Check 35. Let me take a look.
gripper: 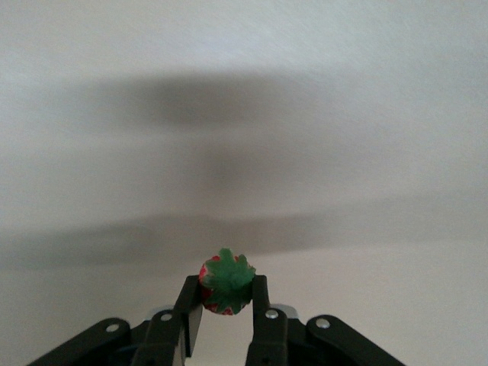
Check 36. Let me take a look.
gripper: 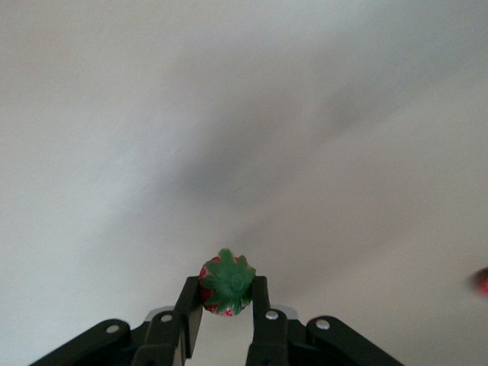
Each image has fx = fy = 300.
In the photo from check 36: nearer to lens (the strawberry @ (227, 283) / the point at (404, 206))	the strawberry @ (227, 283)
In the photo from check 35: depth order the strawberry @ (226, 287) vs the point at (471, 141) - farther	the point at (471, 141)
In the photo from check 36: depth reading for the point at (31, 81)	26.1 centimetres
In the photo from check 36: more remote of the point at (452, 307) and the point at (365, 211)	the point at (452, 307)
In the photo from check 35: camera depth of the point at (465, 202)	19.6 centimetres
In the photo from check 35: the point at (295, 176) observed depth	19.2 centimetres
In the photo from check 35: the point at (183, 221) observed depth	20.4 centimetres
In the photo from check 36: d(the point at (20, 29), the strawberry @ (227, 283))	26.7 centimetres
